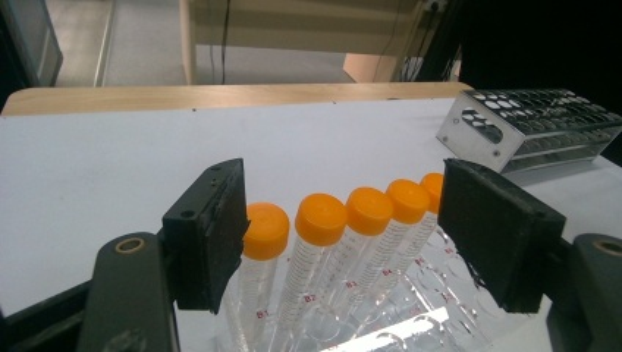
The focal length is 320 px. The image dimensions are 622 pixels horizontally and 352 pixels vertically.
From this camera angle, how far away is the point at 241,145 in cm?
35.6

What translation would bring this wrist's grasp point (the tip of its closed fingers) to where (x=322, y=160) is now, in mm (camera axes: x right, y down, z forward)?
(3, -20, 251)

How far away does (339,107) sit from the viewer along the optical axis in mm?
470

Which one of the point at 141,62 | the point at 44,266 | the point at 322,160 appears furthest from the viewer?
the point at 141,62

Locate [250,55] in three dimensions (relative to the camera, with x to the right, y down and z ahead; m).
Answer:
(-0.437, -0.878, 2.303)

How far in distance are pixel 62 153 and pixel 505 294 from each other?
357mm

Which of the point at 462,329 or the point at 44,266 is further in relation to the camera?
the point at 462,329

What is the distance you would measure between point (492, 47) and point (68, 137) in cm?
150.5

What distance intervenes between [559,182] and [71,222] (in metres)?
0.551

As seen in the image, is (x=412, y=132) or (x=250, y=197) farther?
(x=412, y=132)

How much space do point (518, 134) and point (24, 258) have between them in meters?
0.458

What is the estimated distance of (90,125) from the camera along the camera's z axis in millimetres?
331

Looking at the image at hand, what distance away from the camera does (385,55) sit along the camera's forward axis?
177.2 cm

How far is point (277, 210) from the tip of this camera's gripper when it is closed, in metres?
0.030

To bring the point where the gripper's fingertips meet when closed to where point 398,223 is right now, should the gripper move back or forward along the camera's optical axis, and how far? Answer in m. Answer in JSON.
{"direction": "forward", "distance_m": 0.040}

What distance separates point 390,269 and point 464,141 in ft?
0.975

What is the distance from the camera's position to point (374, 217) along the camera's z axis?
13.6 cm

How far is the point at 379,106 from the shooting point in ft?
1.635

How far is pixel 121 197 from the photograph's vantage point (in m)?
0.269

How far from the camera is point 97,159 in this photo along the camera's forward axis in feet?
0.975

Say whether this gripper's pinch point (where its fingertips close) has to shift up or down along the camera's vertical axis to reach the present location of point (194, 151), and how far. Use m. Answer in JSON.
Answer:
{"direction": "up", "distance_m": 0.027}

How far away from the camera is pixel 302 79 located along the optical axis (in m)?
2.150

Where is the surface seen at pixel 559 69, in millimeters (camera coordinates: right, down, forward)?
(835, -357, 1059)

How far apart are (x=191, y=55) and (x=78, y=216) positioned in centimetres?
142.9

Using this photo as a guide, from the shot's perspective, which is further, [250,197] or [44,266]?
[250,197]

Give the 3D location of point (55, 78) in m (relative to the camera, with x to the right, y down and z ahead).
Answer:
(-1.177, -0.450, 1.455)

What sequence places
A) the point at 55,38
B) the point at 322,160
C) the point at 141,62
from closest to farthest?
the point at 322,160 < the point at 55,38 < the point at 141,62
